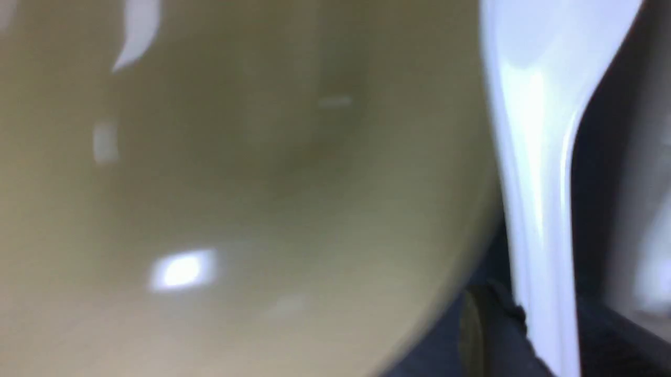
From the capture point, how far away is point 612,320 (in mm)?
90

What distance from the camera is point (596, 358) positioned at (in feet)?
0.282

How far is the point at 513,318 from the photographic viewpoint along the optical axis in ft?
0.313
